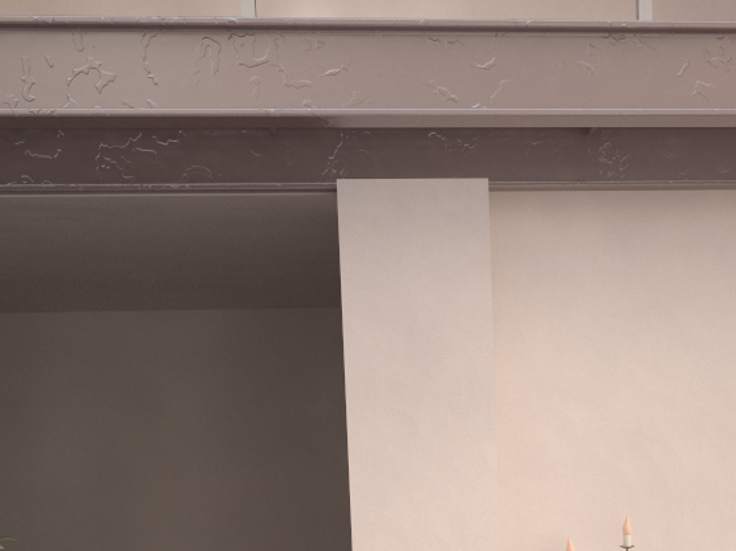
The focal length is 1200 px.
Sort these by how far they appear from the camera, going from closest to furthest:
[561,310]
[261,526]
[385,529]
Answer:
[385,529] → [561,310] → [261,526]

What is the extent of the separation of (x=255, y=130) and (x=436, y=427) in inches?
37.5

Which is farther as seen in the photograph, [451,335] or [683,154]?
[683,154]

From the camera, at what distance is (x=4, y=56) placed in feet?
9.26

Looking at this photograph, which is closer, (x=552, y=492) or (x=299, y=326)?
(x=552, y=492)

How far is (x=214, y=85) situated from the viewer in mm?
2814

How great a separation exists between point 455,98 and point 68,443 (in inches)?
141

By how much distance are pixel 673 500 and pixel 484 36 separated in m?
1.40

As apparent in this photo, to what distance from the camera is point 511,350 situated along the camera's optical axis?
11.3 ft

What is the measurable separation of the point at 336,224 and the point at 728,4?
2.49 m

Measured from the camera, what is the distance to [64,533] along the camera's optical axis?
18.8ft

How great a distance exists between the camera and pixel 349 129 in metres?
3.51

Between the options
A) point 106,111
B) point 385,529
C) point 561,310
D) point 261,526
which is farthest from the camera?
point 261,526

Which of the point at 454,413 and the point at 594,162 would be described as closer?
the point at 454,413

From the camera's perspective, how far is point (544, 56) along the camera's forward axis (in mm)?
2824

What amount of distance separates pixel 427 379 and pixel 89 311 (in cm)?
301

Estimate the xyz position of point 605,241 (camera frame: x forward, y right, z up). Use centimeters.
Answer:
(348, 67, 10)

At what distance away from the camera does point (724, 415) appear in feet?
11.2

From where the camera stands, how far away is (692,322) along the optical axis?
3.45 metres

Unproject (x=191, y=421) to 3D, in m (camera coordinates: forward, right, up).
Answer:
(5.80, -0.83, -0.69)

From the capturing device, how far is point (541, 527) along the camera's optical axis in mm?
3359

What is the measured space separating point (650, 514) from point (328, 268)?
5.94ft

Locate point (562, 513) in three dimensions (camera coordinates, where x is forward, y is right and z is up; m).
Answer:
(3.37, 0.55, -0.66)
